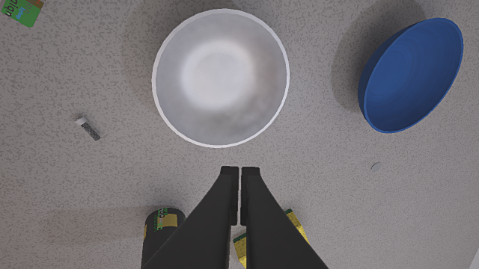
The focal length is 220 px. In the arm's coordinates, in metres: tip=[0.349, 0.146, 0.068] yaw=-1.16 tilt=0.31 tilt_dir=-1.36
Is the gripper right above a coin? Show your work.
Coin: at (376, 167)
Spot straight below the gripper: (198, 84)
Offset right in the picture ~ 0.293 m
Offset up in the picture ~ -0.162 m
Picture right, in the arm's axes = (cos(yaw), sin(yaw)) = (cos(-1.16), sin(-1.16)) = (0.399, -0.917)
Picture up, in the arm's axes = (-sin(yaw), cos(yaw)) = (0.917, 0.399)
Move = offset right * picture right + offset up * picture up = 0.293 * (0.399, -0.917) + (-0.162) * (0.917, 0.399) = (-0.032, -0.333) m
Target = tip + move = (0.349, 0.146) + (-0.032, -0.333) = (0.317, -0.187) m
Length of the move = sqrt((-0.032)**2 + (-0.333)**2) = 0.335 m
Lined up (within 0.02 m)? 0.335 >= 0.02, so no
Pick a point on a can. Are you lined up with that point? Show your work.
Can: at (159, 230)
Spot straight below the gripper: (198, 84)
Offset right in the picture ~ -0.060 m
Offset up in the picture ~ -0.161 m
Picture right, in the arm's axes = (cos(yaw), sin(yaw)) = (cos(-1.16), sin(-1.16)) = (0.399, -0.917)
Picture up, in the arm's axes = (-sin(yaw), cos(yaw)) = (0.917, 0.399)
Move = offset right * picture right + offset up * picture up = -0.060 * (0.399, -0.917) + (-0.161) * (0.917, 0.399) = (-0.172, -0.009) m
Target = tip + move = (0.349, 0.146) + (-0.172, -0.009) = (0.177, 0.137) m
Length of the move = sqrt((-0.172)**2 + (-0.009)**2) = 0.172 m
Lined up (within 0.02 m)? 0.172 >= 0.02, so no
